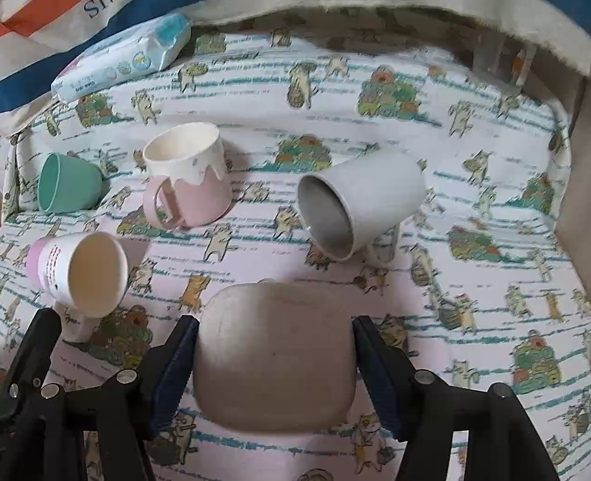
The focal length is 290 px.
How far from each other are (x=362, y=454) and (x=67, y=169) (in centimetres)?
46.9

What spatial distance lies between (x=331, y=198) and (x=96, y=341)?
10.87 inches

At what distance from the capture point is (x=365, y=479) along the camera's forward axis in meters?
0.138

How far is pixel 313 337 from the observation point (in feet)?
0.312

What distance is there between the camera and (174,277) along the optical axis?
0.849ft

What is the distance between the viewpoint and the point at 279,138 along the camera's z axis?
336 mm

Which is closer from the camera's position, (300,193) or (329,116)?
(300,193)

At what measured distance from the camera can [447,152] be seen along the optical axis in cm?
32.2

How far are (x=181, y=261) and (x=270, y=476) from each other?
0.703ft

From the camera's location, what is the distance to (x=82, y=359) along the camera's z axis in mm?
191

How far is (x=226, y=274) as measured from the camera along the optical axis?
0.261 meters

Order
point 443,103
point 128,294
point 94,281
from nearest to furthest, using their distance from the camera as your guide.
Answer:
point 94,281 < point 128,294 < point 443,103

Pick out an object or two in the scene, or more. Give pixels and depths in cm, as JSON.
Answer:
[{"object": "beige cup", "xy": [276, 357], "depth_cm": 9.0}]

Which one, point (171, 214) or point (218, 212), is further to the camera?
point (218, 212)

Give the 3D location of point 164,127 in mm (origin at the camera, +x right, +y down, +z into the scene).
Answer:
(-165, -147, 319)

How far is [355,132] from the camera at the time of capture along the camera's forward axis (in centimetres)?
31.6

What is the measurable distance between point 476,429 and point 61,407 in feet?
0.395

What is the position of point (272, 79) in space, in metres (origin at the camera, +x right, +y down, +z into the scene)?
(-0.023, -0.177, 0.276)
